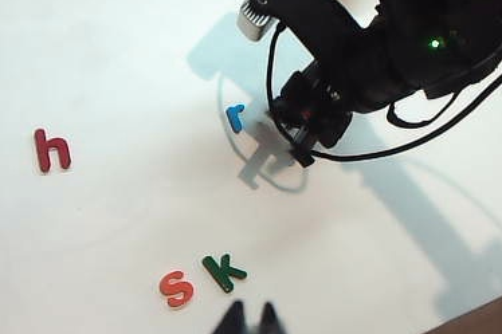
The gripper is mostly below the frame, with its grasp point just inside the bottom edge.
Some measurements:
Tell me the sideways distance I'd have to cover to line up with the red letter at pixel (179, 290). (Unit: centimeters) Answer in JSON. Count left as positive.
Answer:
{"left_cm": 8.7}
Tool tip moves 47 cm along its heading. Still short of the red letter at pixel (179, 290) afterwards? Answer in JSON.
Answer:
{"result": false}
